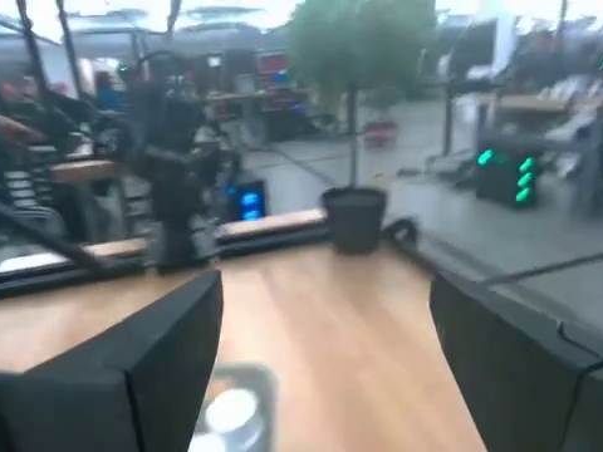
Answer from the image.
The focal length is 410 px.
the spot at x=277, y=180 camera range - 443 centimeters.
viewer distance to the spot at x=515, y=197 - 320 centimeters.
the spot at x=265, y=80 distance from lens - 450 centimeters.
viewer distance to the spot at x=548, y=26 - 331 centimeters.
